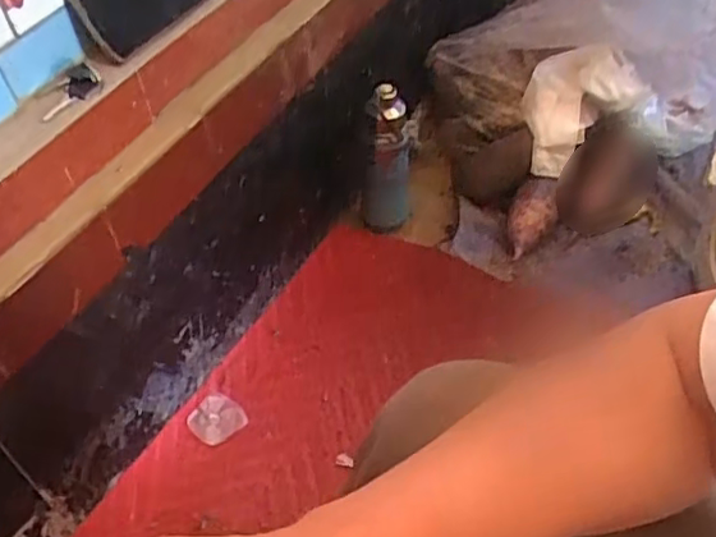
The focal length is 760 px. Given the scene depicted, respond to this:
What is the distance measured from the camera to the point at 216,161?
0.824 metres

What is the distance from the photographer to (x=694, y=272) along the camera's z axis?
3.391ft

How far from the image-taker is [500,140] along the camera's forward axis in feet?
3.823

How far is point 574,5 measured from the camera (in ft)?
3.557

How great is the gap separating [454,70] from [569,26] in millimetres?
174

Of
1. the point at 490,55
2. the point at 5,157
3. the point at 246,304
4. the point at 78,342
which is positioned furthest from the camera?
the point at 490,55

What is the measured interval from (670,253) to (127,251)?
71.9 centimetres

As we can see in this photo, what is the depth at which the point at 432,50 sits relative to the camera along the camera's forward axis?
45.82 inches

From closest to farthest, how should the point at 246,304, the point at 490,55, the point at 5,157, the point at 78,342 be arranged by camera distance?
the point at 5,157 → the point at 78,342 → the point at 246,304 → the point at 490,55

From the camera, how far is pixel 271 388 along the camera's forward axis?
3.240ft

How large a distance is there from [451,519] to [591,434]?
0.078 metres

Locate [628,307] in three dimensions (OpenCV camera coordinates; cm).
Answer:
(37.4, 5.4, 104.5)

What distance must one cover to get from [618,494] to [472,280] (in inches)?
28.37

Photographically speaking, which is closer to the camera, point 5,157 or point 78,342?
point 5,157

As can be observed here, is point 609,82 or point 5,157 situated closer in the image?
point 5,157

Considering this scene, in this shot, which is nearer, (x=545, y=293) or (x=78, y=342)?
(x=78, y=342)

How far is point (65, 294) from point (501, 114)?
704 millimetres

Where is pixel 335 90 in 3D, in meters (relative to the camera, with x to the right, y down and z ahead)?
(-0.028, -0.220, 0.932)

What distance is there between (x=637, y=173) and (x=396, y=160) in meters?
0.368

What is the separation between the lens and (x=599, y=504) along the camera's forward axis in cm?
34.7

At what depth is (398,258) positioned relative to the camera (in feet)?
3.559

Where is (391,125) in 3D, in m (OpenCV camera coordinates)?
(0.045, -0.191, 1.013)

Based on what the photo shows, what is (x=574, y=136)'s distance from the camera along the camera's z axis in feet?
3.600
